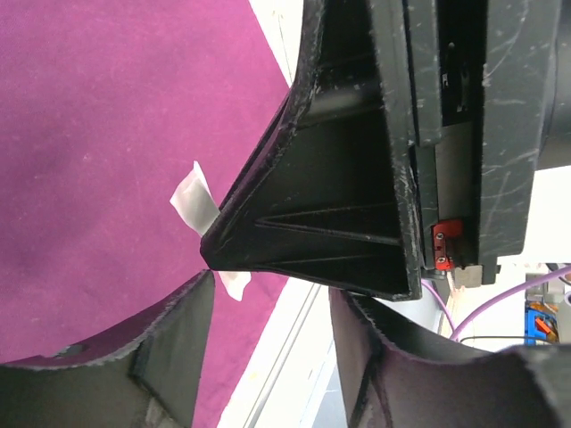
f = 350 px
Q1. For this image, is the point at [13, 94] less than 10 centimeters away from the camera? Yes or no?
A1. No

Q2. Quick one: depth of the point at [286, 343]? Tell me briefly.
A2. 39.1 centimeters, roughly.

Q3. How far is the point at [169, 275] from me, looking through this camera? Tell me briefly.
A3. That's 26.5 centimeters.

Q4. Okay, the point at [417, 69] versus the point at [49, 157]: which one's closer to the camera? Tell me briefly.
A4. The point at [417, 69], by the look of it.

